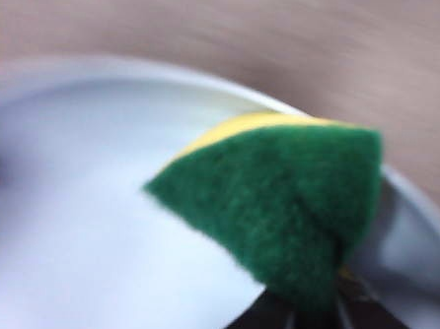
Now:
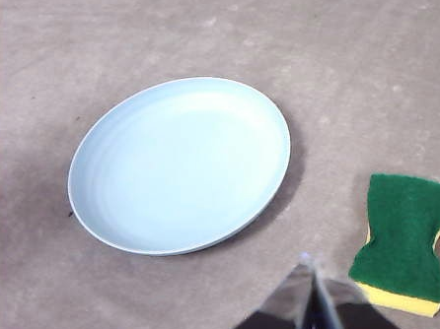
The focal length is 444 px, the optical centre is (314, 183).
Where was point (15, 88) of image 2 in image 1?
[14, 15]
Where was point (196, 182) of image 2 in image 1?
hidden
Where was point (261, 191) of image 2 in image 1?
hidden
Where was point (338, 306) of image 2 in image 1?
on the gripper
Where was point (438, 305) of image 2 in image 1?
out of view
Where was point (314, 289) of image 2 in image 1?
on the gripper
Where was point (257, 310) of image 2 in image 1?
on the gripper
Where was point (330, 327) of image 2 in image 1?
on the gripper
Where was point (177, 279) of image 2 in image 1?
out of view
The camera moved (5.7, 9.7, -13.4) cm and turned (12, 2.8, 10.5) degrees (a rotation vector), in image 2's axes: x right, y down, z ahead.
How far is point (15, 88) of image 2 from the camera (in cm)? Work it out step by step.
Same point in image 1: (14, 15)
Lens distortion: small
Corrected for the turn = (14, 15) rotated by (-12, -2.8, -10.5) degrees = (-22, 168)
Parallax in y = 168 − 88 = 80 px
Pixels from centre = 168 − 183 = -15 px
Depth = (focal length × move down − pixels from centre × move ahead) / parallax = (444 × 9.7 − (-15) × (-13.4)) / 80 = (4306.8 − 201) / 80 = 4105.8 / 80 = 51.3 cm
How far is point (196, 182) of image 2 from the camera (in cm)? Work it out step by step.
Same point in image 1: hidden, so can't triangulate
Depth ≈ 40.6 cm
